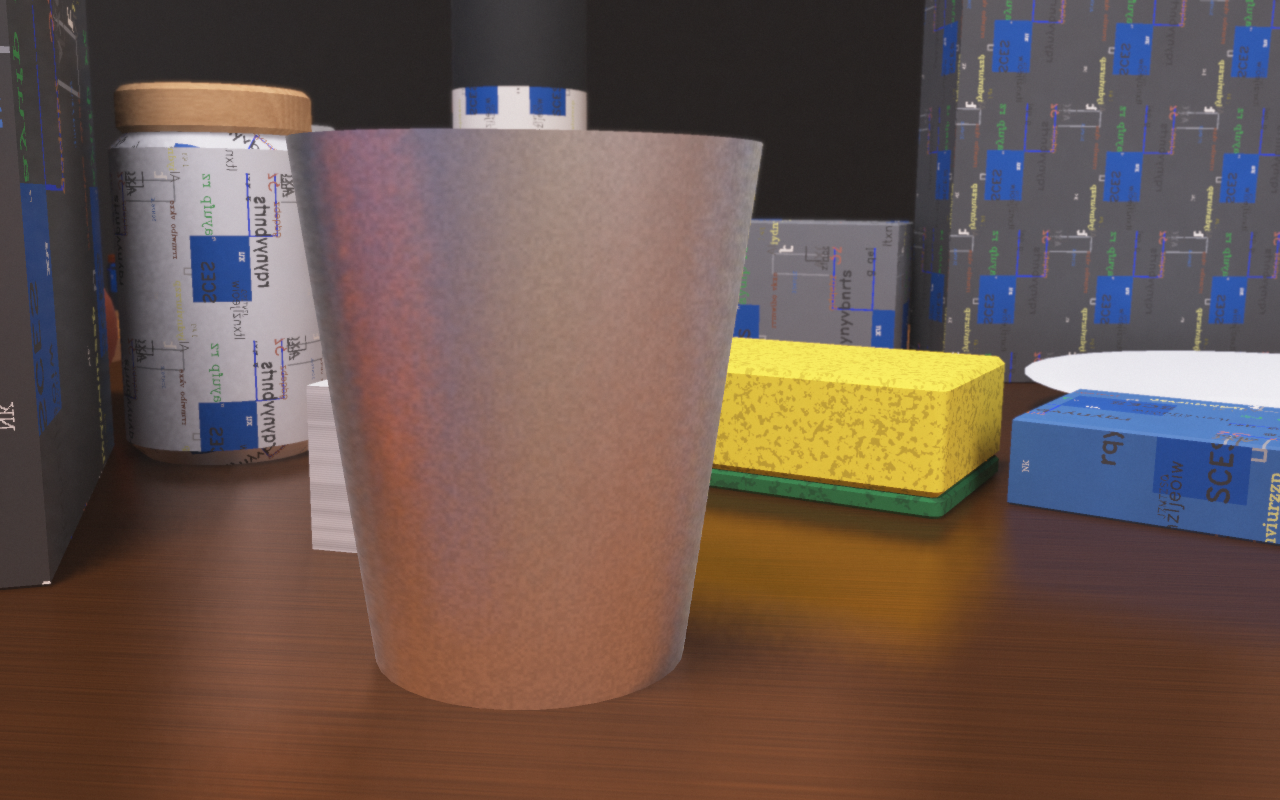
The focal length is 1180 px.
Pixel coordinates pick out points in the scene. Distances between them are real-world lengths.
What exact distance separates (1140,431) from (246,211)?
0.909 ft

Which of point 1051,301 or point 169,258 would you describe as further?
point 1051,301

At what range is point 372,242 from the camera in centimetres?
18.9

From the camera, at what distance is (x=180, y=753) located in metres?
0.190

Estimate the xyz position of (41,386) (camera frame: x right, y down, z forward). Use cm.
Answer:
(-13.6, -0.3, 26.9)

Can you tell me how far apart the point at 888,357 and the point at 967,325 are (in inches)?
8.42

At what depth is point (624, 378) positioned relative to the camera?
7.64 inches

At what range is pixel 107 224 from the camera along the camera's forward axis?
11.688 feet

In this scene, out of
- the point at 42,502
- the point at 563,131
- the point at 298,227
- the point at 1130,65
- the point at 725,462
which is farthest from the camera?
the point at 1130,65

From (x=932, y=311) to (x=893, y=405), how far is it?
0.277 m

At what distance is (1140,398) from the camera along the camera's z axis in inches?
15.08

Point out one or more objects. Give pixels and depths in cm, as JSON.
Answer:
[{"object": "jar", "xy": [212, 273], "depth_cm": 37.6}]

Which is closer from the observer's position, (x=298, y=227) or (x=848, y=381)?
(x=848, y=381)

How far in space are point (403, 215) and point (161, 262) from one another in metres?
0.223

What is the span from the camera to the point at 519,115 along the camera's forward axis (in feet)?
2.433

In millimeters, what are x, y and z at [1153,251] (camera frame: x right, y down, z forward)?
(253, -73, 582)

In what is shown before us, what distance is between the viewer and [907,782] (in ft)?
0.599

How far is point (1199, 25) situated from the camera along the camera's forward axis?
0.565 metres
